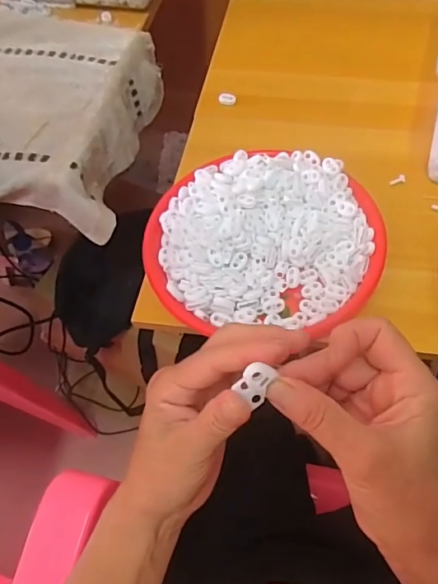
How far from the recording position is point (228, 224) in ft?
1.591

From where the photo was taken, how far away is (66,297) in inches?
31.05

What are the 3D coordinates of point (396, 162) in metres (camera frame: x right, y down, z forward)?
(0.211, -0.151, 0.545)

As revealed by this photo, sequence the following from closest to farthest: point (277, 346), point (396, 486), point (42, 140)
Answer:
point (396, 486), point (277, 346), point (42, 140)

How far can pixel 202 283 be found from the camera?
46.6 centimetres

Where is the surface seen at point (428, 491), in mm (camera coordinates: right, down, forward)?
(99, 94, 206)

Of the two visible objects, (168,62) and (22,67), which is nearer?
(22,67)

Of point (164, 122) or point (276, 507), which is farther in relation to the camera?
point (164, 122)

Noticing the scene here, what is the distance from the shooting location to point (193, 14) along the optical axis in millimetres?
972

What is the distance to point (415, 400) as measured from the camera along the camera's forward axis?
22.5 centimetres

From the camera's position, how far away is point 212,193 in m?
0.499

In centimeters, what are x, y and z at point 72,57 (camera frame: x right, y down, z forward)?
(-18.9, -31.1, 69.0)

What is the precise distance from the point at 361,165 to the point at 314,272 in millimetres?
171

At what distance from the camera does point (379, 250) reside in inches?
18.12

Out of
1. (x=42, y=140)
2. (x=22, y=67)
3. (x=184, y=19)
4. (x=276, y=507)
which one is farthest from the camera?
(x=184, y=19)

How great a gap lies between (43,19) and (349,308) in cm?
63.1

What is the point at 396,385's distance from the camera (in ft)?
0.766

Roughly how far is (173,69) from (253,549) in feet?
3.100

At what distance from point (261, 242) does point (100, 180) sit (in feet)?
0.902

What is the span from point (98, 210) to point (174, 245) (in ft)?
0.527

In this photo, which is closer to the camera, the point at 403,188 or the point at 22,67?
the point at 403,188

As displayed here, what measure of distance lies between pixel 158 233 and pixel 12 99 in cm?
30.6

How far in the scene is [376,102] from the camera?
60.4cm
